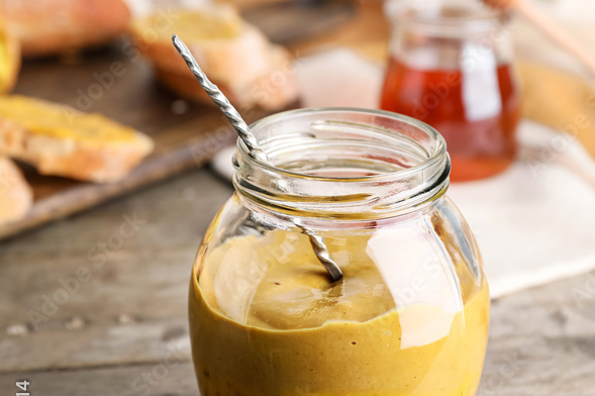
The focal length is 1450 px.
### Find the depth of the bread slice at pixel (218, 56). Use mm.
669

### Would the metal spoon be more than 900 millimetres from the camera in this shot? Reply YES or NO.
NO

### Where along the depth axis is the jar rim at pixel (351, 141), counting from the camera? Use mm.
417

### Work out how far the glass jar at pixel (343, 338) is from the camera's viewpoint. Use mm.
365

